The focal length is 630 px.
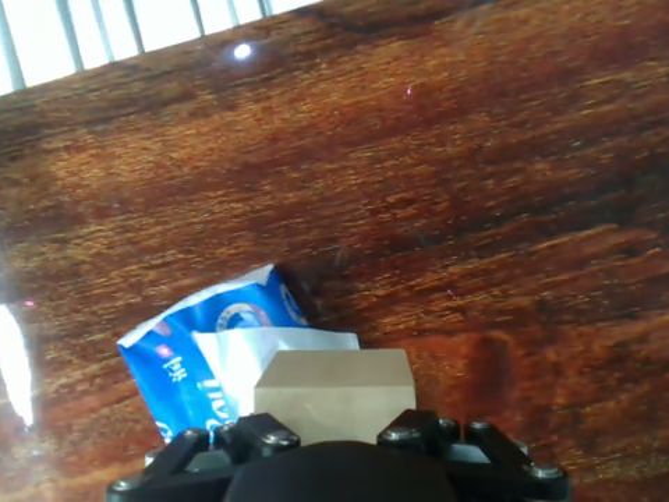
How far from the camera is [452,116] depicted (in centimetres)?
37.7

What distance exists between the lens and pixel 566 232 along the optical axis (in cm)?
37.8

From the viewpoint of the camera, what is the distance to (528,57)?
37.1 cm

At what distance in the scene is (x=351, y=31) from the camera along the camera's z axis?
37.6 centimetres

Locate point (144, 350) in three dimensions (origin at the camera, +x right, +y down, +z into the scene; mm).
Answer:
(-108, 56, 361)

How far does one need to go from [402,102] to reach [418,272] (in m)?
0.104

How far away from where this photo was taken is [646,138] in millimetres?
371

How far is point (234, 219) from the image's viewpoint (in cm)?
38.9

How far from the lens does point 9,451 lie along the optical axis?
408 mm

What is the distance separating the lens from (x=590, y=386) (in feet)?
1.259

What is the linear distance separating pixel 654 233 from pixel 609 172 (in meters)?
0.046

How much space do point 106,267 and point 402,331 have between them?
0.616ft

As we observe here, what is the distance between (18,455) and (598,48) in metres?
0.436

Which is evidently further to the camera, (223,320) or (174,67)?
(174,67)

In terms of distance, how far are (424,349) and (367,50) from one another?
7.27 inches

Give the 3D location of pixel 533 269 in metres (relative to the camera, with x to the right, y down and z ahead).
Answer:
(0.121, 0.011, 0.381)

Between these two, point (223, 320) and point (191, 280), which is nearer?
point (223, 320)

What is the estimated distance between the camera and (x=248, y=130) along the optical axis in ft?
1.262

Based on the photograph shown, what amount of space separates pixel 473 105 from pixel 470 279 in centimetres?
10.5

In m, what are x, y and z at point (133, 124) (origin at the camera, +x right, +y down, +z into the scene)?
(-0.123, -0.077, 0.388)
